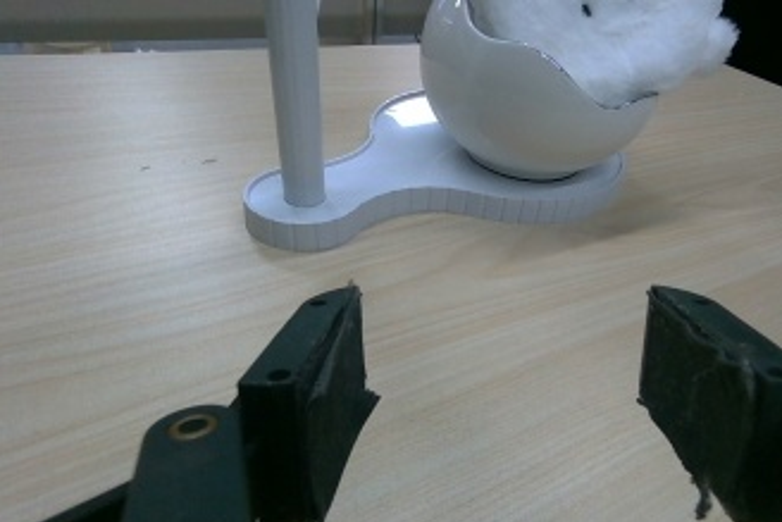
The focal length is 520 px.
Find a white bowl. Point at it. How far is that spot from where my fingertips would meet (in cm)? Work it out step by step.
Where the fingertips would meet: at (508, 320), depth ≈ 11.4 cm
White bowl: at (516, 113), depth ≈ 25.1 cm
Forward = object depth − fingertip depth = 25.1 − 11.4 = 13.7 cm
Right of the fingertips ≈ 1.5 cm
Down from the fingertips ≈ -9.1 cm
Straight-line distance = √(forward² + right² + down²) = √(13.7² + 1.5² + (-9.1)²) = 16.5 cm
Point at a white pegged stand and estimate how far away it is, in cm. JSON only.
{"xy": [411, 172], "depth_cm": 28.9}
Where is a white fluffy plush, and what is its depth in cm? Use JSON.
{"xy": [630, 44], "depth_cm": 26.5}
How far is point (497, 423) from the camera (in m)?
0.183
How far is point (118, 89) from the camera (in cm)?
35.8
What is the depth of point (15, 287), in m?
0.201
